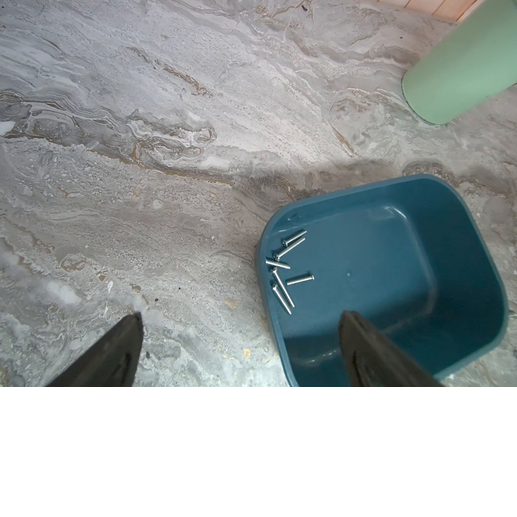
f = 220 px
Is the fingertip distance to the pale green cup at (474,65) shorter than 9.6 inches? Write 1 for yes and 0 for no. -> 0
